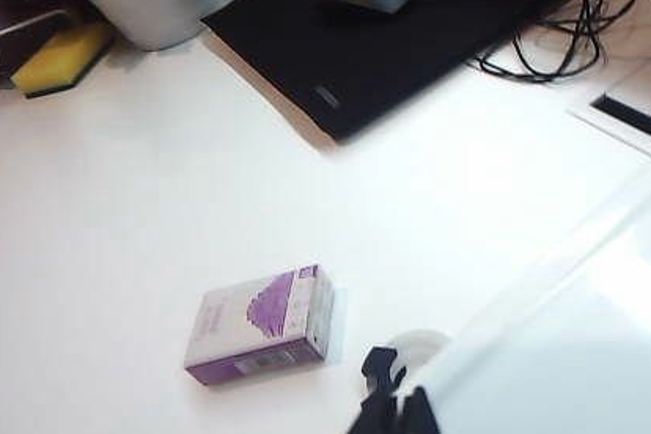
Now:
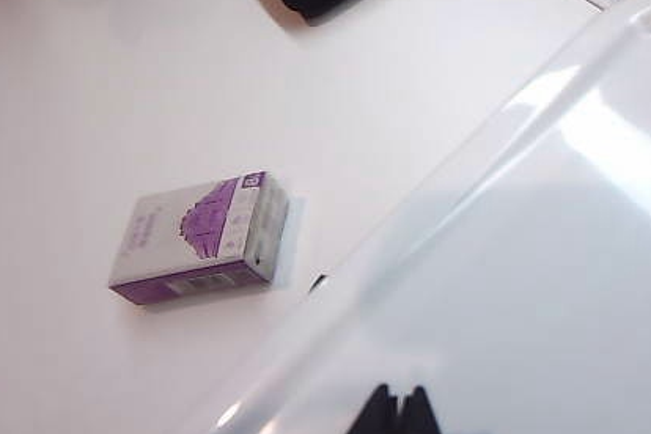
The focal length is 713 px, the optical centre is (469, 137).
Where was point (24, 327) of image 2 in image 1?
[94, 414]
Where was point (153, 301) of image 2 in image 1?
[219, 380]
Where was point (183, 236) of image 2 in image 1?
[250, 321]
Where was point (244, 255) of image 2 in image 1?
[306, 333]
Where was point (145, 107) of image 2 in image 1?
[193, 219]
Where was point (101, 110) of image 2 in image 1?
[151, 224]
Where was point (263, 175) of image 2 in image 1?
[316, 267]
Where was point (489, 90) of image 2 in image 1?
[503, 192]
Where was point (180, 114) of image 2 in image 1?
[227, 223]
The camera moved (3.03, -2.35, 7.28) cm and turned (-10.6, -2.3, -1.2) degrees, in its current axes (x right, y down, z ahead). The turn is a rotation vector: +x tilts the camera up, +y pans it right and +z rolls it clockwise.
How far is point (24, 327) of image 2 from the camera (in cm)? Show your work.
In image 1: (94, 414)
Lens distortion: small
Without the rotation = (94, 414) rotated by (10.6, 2.3, 1.2) degrees = (143, 260)
Shift in x = 143 - 24 = 119 px
Pixels from centre = 143 - 469 = -326 px
Depth = (focal length * move right - pixels from centre * move ahead) / shift = (713 * 3.03 - (-326) * 7.28) / 119 = (2160.39 - (-2373.28)) / 119 = 4533.67 / 119 = 38.1 cm
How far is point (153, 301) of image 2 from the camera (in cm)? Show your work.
In image 1: (219, 380)
Lens distortion: small
Without the rotation = (219, 380) rotated by (10.6, 2.3, 1.2) degrees = (257, 233)
Shift in x = 257 - 153 = 104 px
Pixels from centre = 257 - 469 = -212 px
Depth = (focal length * move right - pixels from centre * move ahead) / shift = (713 * 3.03 - (-212) * 7.28) / 104 = (2160.39 - (-1543.36)) / 104 = 3703.75 / 104 = 35.6 cm
